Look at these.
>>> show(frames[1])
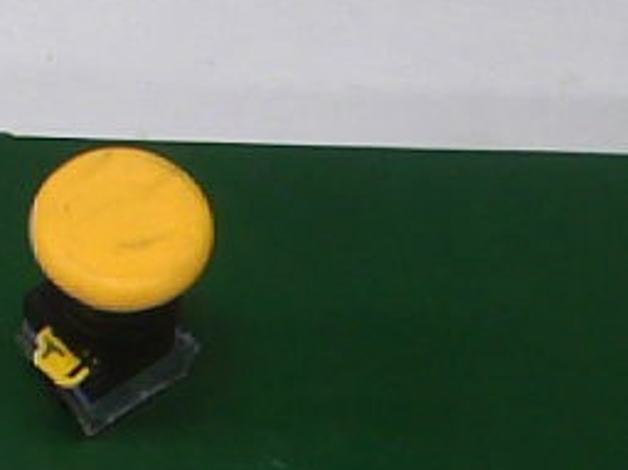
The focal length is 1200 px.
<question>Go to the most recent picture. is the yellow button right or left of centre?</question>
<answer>Left.</answer>
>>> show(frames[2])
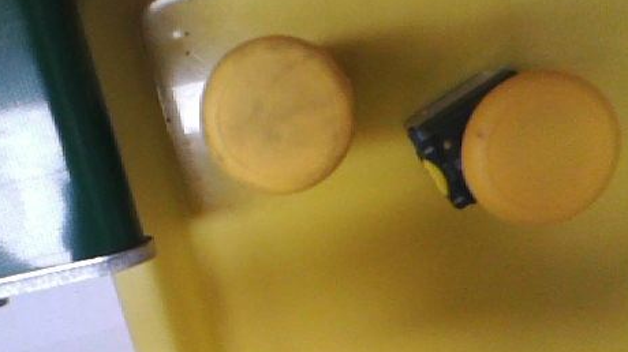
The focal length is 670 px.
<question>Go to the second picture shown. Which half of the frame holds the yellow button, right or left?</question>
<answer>Right.</answer>
